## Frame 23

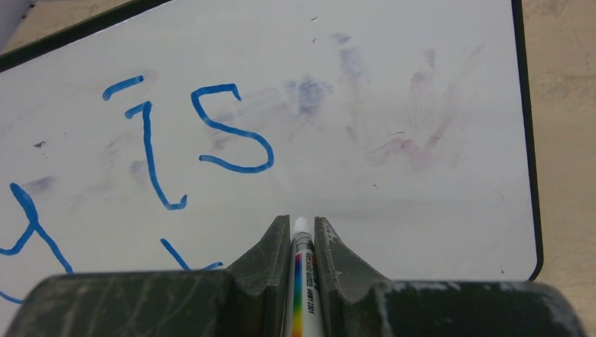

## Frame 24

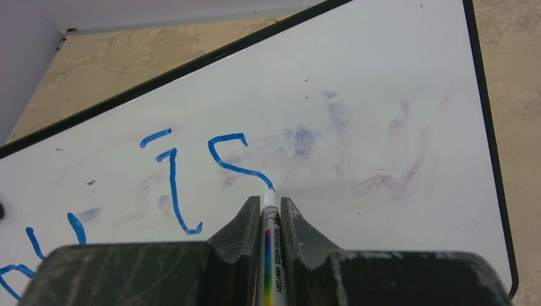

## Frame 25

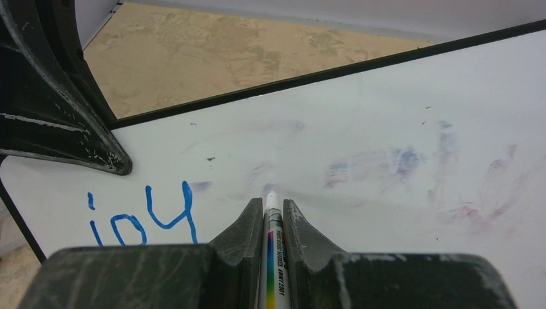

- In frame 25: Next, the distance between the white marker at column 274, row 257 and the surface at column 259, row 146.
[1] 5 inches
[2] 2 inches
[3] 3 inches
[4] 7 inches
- [3] 3 inches
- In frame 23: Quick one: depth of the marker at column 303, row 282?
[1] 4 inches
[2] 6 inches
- [1] 4 inches
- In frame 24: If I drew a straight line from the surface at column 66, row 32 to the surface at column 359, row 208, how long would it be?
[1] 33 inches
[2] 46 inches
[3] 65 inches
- [1] 33 inches
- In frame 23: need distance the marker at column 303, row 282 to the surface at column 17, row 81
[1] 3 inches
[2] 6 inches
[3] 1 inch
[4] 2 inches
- [2] 6 inches
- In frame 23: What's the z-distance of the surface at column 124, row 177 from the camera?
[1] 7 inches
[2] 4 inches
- [1] 7 inches
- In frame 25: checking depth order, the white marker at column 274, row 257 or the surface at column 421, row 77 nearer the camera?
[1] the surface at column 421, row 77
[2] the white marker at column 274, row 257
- [2] the white marker at column 274, row 257
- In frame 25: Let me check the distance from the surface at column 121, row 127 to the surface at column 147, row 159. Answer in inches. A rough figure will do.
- 1 inch
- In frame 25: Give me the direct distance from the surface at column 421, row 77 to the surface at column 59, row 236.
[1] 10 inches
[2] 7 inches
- [1] 10 inches
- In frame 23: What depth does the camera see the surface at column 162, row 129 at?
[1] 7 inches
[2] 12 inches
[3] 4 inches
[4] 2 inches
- [1] 7 inches
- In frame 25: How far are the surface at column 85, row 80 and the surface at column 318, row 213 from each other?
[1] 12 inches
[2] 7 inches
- [2] 7 inches
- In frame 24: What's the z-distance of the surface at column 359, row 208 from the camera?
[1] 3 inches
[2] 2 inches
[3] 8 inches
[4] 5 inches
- [3] 8 inches
